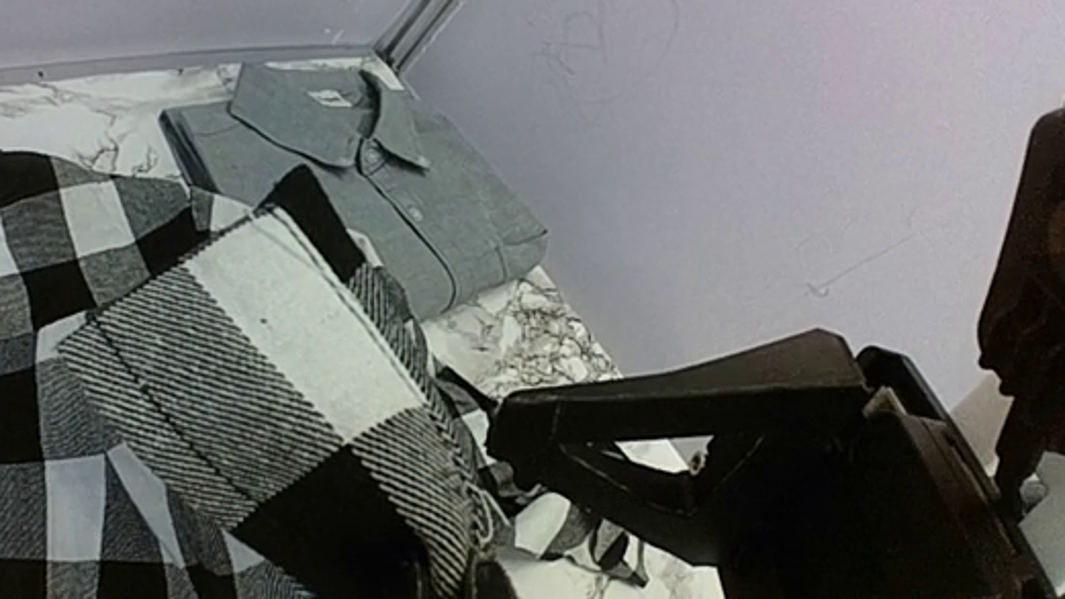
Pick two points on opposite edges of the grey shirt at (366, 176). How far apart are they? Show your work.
True size ≈ 26.7 cm
Edge pixels: (233, 97), (527, 271)
Size in pixels = √((527 - 233)² + (271 - 97)²) = 342 px
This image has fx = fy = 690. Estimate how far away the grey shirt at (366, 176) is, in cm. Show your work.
Distance = focal length × true size / size in pixels = 690 × 26.7 / 342 = 53.9 cm
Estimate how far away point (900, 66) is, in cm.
44.7
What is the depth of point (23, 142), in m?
0.373
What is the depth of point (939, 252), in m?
0.451
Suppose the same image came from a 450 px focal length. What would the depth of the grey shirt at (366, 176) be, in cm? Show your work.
Distance = focal length × true size / size in pixels = 450 × 26.7 / 342 = 35.1 cm
